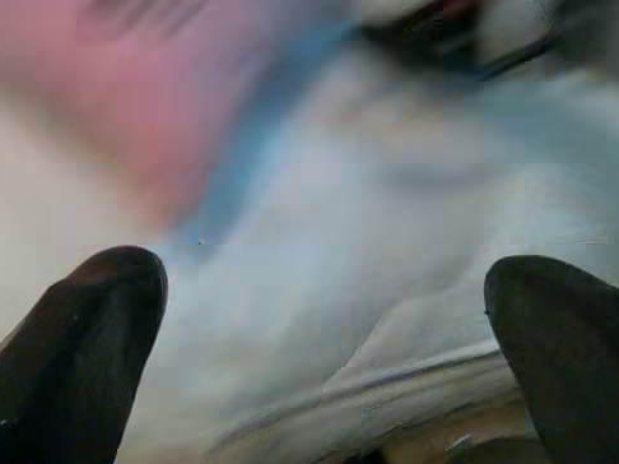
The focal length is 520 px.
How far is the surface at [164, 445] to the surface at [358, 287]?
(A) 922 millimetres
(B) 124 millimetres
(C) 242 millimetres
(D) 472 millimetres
B
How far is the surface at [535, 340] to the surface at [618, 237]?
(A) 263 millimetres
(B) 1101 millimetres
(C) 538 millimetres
A
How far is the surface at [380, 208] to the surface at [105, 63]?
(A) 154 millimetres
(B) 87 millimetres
A
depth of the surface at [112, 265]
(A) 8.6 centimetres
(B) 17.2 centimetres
A
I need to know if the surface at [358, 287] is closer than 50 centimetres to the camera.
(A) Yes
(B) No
A
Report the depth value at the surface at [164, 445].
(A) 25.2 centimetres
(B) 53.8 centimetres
A
